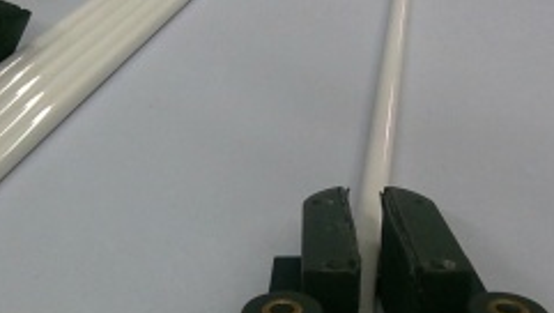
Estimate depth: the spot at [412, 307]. 7.1 centimeters
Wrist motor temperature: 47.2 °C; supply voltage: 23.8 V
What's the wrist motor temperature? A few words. 47.2 °C
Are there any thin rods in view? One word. Yes
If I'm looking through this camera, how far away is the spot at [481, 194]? 11.6 centimeters
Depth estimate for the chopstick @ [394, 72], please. 14.3 centimeters
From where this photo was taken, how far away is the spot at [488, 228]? 11.0 centimeters
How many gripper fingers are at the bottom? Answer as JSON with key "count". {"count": 2}
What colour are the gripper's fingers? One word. Black
